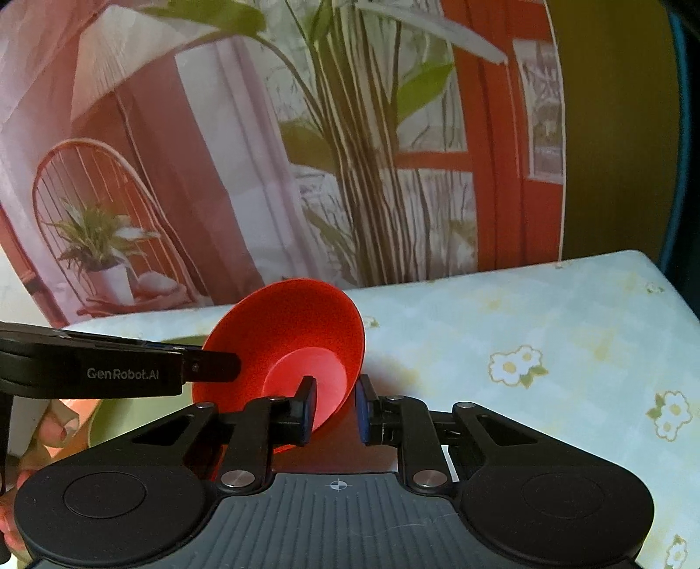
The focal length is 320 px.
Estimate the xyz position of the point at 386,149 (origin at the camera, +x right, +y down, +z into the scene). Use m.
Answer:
(0.052, -0.156, 0.298)

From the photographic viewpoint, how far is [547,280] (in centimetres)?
27.6

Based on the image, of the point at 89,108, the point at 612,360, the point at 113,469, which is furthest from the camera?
the point at 89,108

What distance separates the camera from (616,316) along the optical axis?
210mm

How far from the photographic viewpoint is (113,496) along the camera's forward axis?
0.044 m

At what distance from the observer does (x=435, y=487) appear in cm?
5.4

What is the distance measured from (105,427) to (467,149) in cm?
44.1

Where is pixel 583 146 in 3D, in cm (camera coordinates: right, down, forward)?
(26.0, -16.6, 23.7)

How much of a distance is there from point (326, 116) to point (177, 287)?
365 mm

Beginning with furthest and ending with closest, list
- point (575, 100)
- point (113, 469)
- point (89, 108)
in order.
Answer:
1. point (89, 108)
2. point (575, 100)
3. point (113, 469)

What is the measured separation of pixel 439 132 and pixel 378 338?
205 millimetres

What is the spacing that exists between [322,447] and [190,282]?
1.254 feet

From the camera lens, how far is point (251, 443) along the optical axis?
7.0 cm

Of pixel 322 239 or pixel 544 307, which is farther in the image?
pixel 322 239

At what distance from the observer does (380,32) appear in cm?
21.9

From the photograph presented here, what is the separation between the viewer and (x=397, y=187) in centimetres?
32.1

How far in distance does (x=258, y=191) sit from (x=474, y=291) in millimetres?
263

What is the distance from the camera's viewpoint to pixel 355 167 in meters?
0.318

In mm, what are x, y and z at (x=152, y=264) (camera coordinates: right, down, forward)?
(-297, -68, 475)

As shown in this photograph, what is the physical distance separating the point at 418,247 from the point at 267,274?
0.207 m

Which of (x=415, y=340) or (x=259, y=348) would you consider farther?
(x=415, y=340)

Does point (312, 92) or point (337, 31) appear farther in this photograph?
point (312, 92)

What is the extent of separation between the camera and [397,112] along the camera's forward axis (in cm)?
26.9
